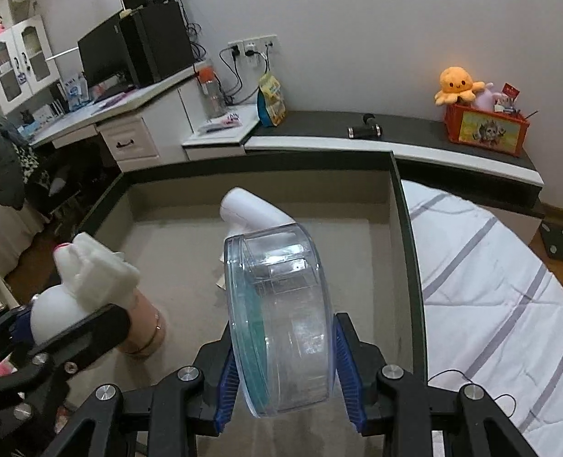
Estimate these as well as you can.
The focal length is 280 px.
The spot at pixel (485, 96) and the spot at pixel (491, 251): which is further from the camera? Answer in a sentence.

Between the spot at pixel (485, 96) and the spot at pixel (491, 251), the greater distance from the camera belongs to the spot at pixel (485, 96).

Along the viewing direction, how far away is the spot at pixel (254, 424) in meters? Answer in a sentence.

From the lens, the spot at pixel (254, 424) is about 0.133 metres away.

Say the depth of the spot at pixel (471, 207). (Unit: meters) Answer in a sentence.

Relative to the camera, the spot at pixel (471, 207) sits at a depth of 0.230 metres.

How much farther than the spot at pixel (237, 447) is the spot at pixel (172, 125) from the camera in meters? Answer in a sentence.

From the viewpoint, the spot at pixel (172, 125) is farther than the spot at pixel (237, 447) by approximately 0.950 metres.

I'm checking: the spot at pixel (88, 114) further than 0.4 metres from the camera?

yes

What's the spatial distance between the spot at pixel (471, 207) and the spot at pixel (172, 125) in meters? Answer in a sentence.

Going straight from the spot at pixel (471, 207) to the spot at pixel (172, 125) covers 1.139 metres.

